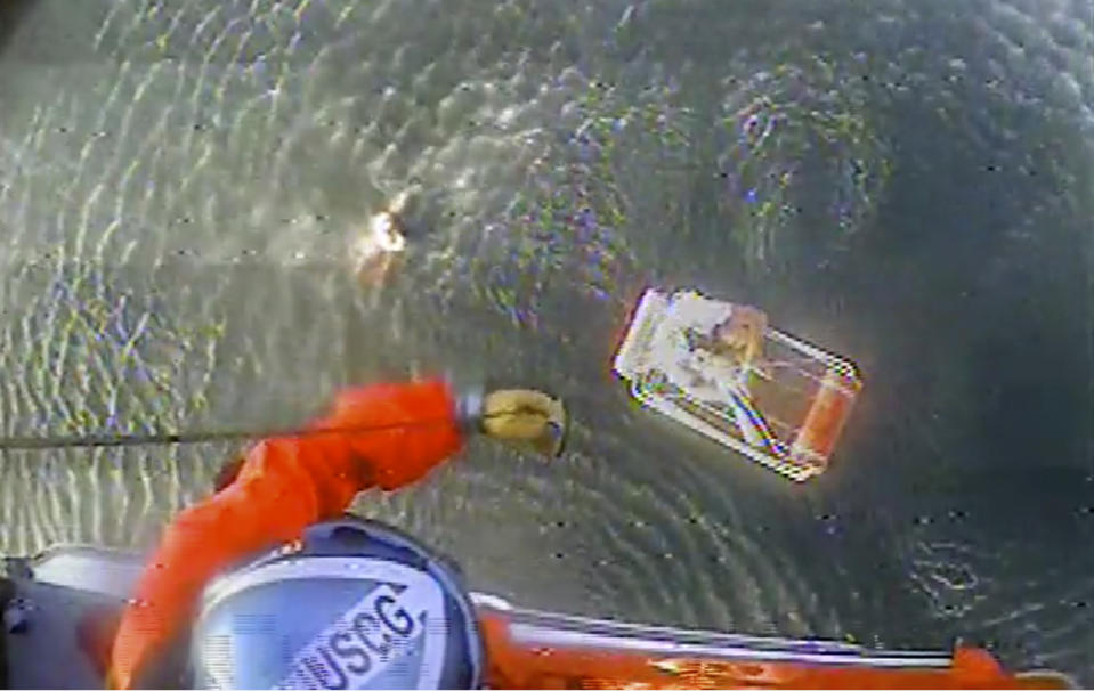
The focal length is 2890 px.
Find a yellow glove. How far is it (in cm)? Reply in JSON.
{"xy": [525, 420], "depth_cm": 460.3}
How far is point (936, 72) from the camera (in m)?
5.55
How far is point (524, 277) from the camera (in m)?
5.50
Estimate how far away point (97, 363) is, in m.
5.51
